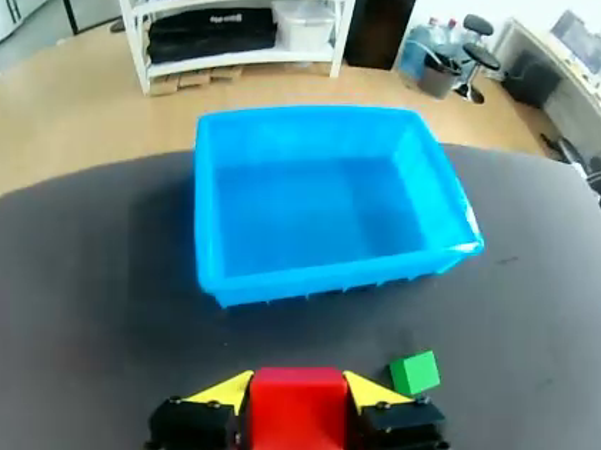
Quick one: the red cube at (297, 416) or the blue plastic box at (327, 272), which is farther out from the camera?
1: the blue plastic box
2: the red cube

1

What's the depth to pixel (341, 295)?
1: 6.5in
2: 16.0in
3: 10.2in

3

Tell me the distance from the camera to pixel (281, 59).
1: 40.2in
2: 133.3in
3: 59.9in
4: 89.4in

3

Which one is deeper in the image, pixel (440, 226) or pixel (404, 95)?
1: pixel (440, 226)
2: pixel (404, 95)

2

Which lies at a shorter distance from the camera: pixel (289, 440) or pixel (487, 296)?
1: pixel (487, 296)
2: pixel (289, 440)

2

Estimate how far from the lens pixel (390, 300) is.
1: 10.3in
2: 6.2in

1

How much distance lies between the red cube at (297, 416) and the blue plastic box at (327, 272), point to point?
1: 1.5in
2: 4.4in
3: 3.1in
4: 2.2in

2

